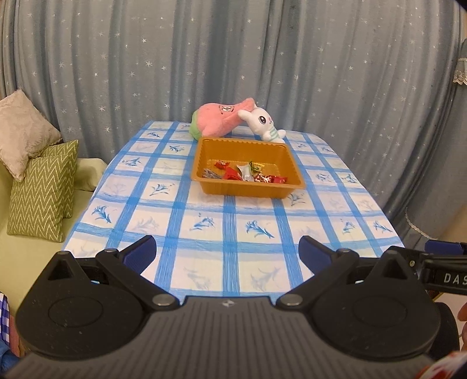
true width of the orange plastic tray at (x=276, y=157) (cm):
26.8
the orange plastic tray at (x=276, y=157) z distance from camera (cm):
65.5
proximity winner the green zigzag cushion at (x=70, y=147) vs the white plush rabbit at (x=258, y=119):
white plush rabbit
